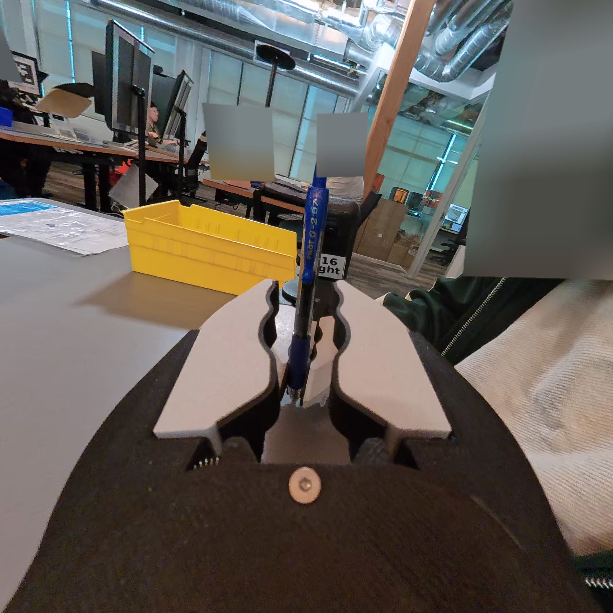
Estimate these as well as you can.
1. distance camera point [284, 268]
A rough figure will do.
I'd say 46 cm.
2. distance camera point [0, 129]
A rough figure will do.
I'd say 163 cm.
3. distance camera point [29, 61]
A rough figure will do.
I'd say 239 cm.
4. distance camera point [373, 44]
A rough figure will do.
I'd say 341 cm.
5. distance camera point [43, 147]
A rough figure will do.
I'd say 182 cm.
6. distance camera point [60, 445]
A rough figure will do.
I'd say 21 cm.
